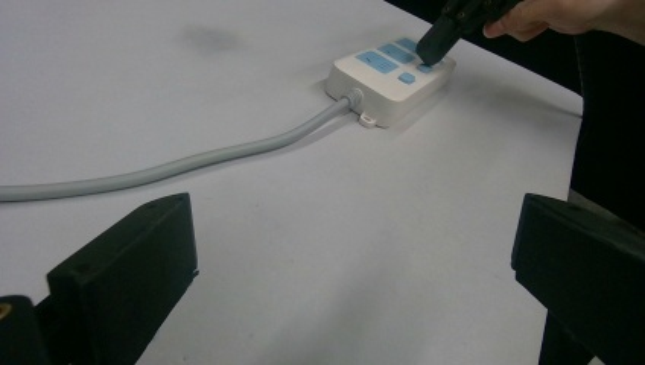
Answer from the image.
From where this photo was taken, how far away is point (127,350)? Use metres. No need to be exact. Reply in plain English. 0.06 metres.
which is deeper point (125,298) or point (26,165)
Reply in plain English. I'd go with point (26,165).
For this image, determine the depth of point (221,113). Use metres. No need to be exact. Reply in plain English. About 0.24 metres from the camera.
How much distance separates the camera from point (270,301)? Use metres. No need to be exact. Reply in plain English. Somewhere near 0.16 metres.
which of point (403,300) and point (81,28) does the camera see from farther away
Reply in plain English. My answer is point (81,28).
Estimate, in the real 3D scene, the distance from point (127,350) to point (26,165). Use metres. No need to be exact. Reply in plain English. About 0.17 metres, straight-line.
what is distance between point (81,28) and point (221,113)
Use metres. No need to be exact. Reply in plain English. Approximately 0.15 metres.
